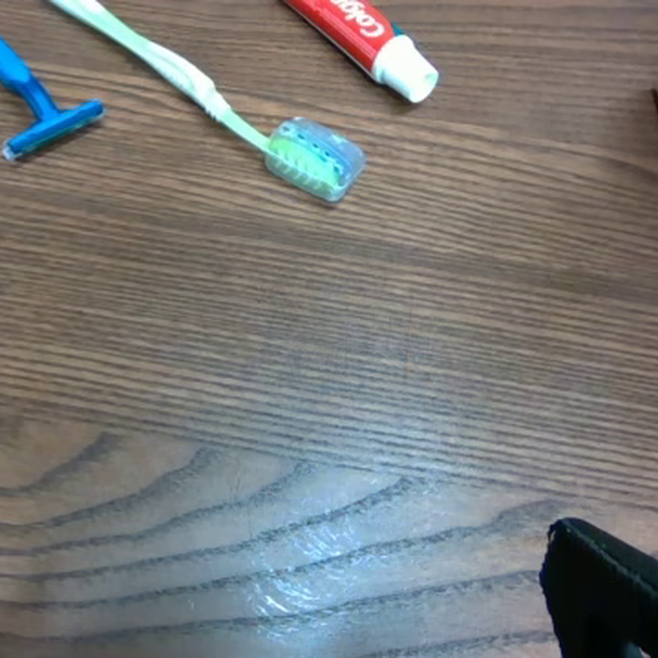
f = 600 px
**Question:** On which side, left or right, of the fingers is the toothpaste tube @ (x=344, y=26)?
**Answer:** Easy: right.

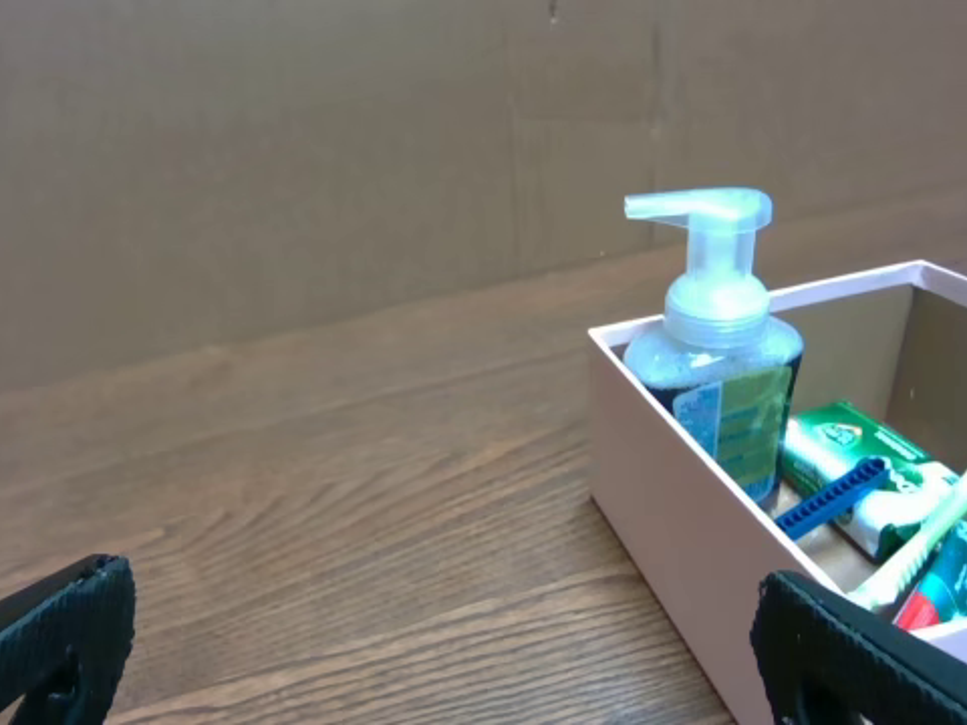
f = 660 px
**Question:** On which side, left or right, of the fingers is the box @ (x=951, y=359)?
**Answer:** Easy: right.

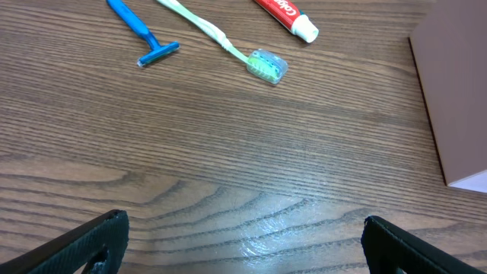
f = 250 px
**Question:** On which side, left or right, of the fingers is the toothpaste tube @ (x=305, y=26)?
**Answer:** Easy: right.

